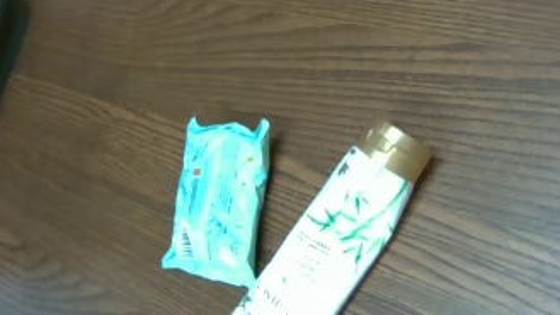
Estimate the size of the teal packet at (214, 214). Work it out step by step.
Physical size ≈ 12.1 cm
Edges: (207, 278), (225, 125)
Size in the image = √((225 - 207)² + (278 - 125)²) = 154 px
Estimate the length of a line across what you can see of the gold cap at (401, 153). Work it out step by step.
Physical size ≈ 4.4 cm
Edges: (369, 134), (424, 167)
Size in the image = √((424 - 369)² + (167 - 134)²) = 64 px
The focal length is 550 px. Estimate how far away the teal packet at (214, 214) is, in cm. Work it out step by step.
Distance = focal length × physical size / size in the image = 550 × 12.1 / 154 = 43.2 cm
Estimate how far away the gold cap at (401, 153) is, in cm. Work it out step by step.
Distance = focal length × physical size / size in the image = 550 × 4.4 / 64 = 37.8 cm
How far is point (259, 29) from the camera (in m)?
0.496
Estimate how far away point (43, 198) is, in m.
0.567
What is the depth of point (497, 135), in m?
0.375
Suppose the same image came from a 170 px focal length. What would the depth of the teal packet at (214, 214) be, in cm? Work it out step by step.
Distance = focal length × physical size / size in the image = 170 × 12.1 / 154 = 13.4 cm
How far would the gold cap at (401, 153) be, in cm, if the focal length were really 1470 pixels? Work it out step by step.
Distance = focal length × physical size / size in the image = 1470 × 4.4 / 64 = 101.1 cm
